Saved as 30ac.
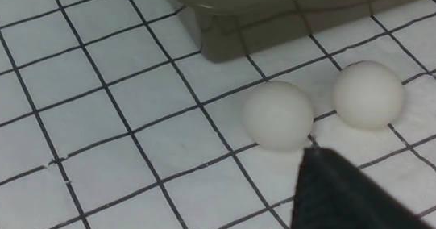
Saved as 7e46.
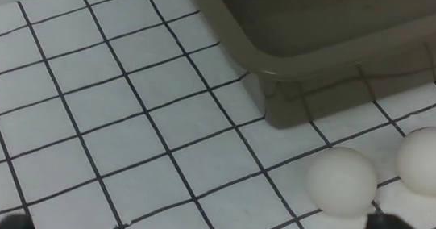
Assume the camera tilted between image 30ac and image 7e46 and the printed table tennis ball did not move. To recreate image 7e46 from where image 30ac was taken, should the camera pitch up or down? up
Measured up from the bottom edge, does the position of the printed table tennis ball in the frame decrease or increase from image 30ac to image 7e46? decrease
